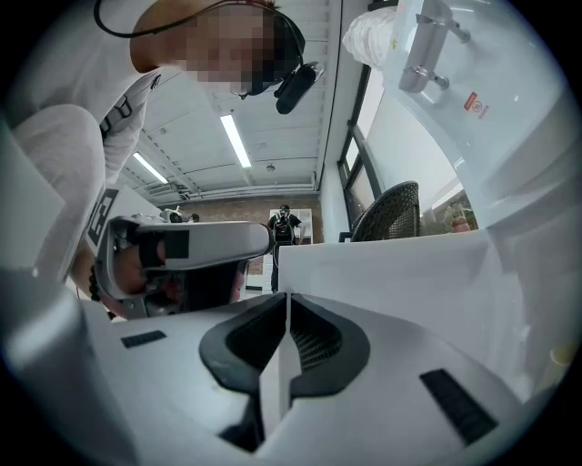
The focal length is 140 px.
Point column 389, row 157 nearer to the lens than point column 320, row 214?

Yes

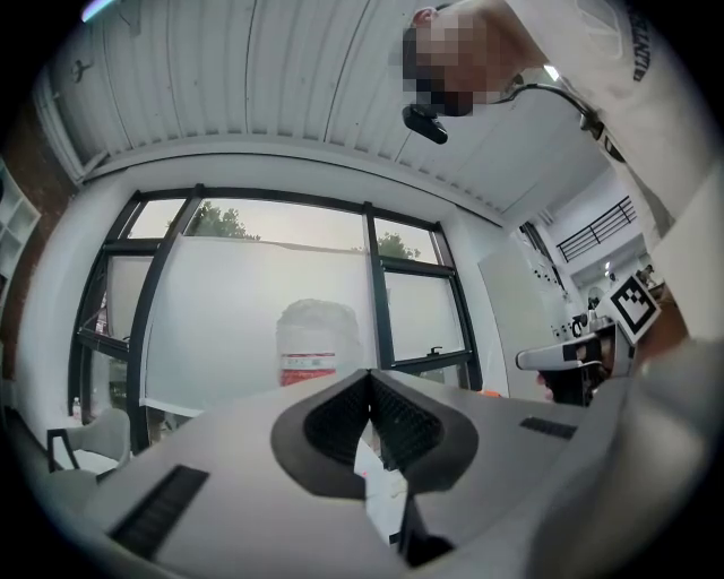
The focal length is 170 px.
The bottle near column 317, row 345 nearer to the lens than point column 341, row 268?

Yes

